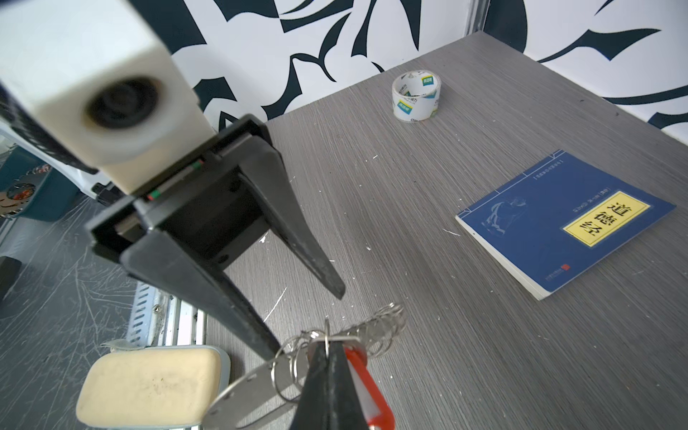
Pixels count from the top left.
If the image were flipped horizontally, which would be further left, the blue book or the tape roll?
The blue book.
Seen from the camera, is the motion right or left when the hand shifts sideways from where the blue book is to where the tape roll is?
Left.
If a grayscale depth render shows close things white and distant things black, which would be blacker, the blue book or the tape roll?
The tape roll.
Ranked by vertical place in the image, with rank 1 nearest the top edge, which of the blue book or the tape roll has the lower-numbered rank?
The tape roll.
